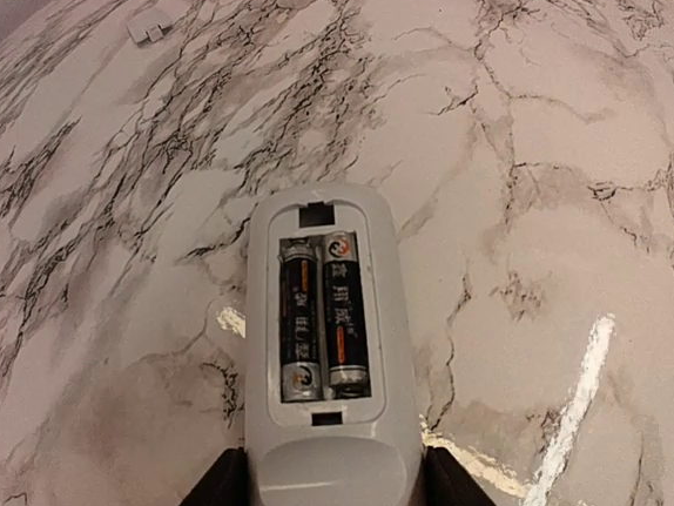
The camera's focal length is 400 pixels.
- distance the point at (250, 345) and the point at (480, 480)
In centimeters, please. Reply in plain English.
- Roughly 7.4 cm.
- How much more depth does the point at (110, 190) have than the point at (227, 423)? In centimeters, please. Reply in plain English.
- My estimate is 4.9 cm.
- is the point at (250, 345) closer than 6 cm to the camera
Reply YES or NO.
- NO
- Quick one: depth of the point at (480, 480)? In centimeters, please. Reply in plain English.
- It's 9.2 cm away.
- Can you tell me whether the point at (608, 420) or the point at (424, 108) is closer to the camera? Reply in plain English.
- Pretty sure it's the point at (608, 420).
- Estimate how far from the lens the point at (567, 298) is. In centimeters, please. Reply in plain English.
- The camera is 11.3 cm from the point at (567, 298).
